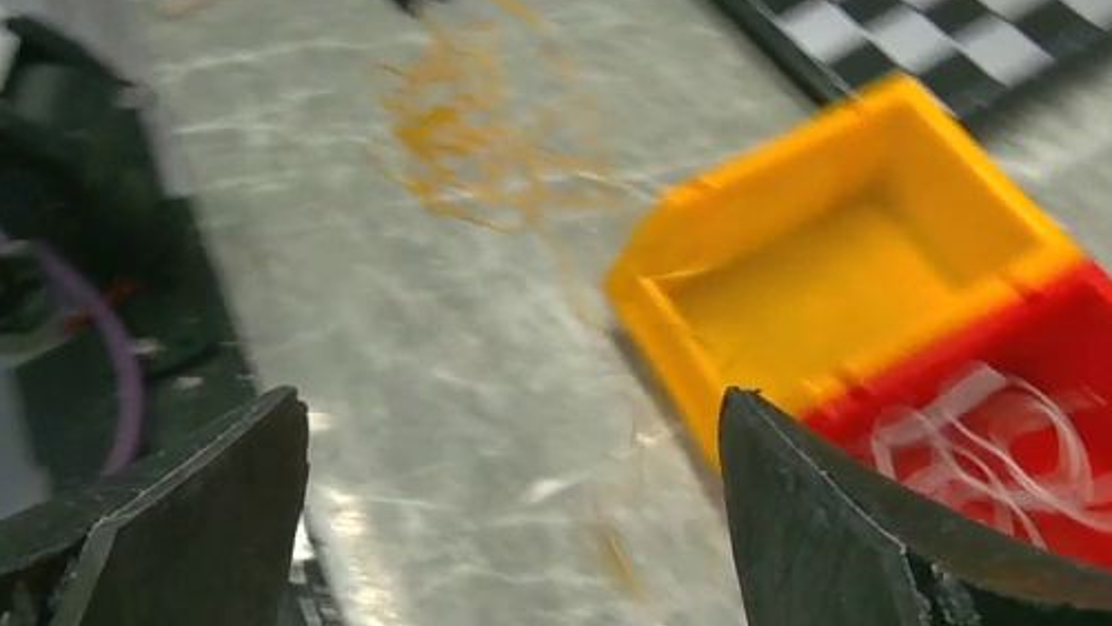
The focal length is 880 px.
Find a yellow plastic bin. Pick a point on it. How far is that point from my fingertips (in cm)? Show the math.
Where the fingertips would meet: pixel (511, 410), depth ≈ 14.9 cm
Yellow plastic bin: pixel (795, 271), depth ≈ 47.4 cm
Ahead = object depth - fingertip depth = 47.4 - 14.9 = 32.5 cm
Right of the fingertips ≈ 14.3 cm
Down from the fingertips ≈ -3.5 cm
Total distance = √(ahead² + right² + down²) = √(32.5² + 14.3² + (-3.5)²) = 35.7 cm
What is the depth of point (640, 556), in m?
0.41
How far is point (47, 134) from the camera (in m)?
0.40
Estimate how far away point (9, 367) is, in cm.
49.7
